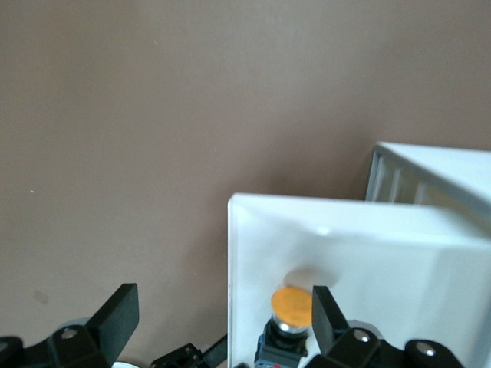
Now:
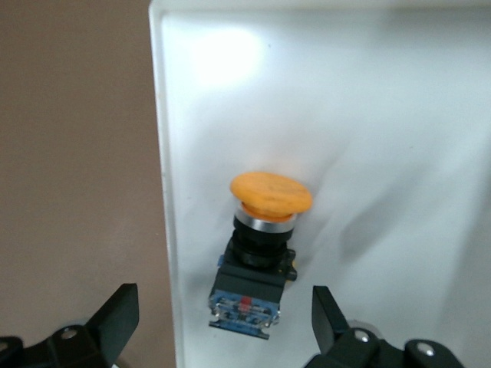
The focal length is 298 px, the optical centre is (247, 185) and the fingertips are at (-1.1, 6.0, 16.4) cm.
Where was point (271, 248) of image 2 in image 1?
[292, 339]
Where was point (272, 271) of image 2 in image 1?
[293, 351]
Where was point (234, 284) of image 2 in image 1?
[270, 356]
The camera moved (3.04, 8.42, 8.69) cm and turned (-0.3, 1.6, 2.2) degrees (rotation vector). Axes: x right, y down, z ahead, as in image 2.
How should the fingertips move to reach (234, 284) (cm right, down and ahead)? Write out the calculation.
Same point in image 1: (270, 356)
Lens distortion: small
Corrected for the turn = (270, 356) rotated by (0.3, -1.6, -2.2) degrees = (268, 353)
Shift in y = 353 - 284 = 69 px
Pixels from centre = 353 - 185 = 168 px
Depth = (focal length · move down - pixels from centre · move ahead) / shift = (298 · 8.42 - 168 · 8.69) / 69 = (2509.16 - 1459.92) / 69 = 1049.24 / 69 = 15.2 cm
Right of the camera = (x - centre x) · depth / focal length = (234 - 247) · 15.2 / 298 = -0.7 cm
Down from the camera = (y - centre y) · depth / focal length = (284 - 185) · 15.2 / 298 = 5.0 cm
Offset = (right, down, depth) - fingertips = (-0.7, 5.0, 15.2) - (-1.1, 6.0, 16.4) = (0.4, -1.0, -1.2) cm
Is that point where the fingertips would close? maybe
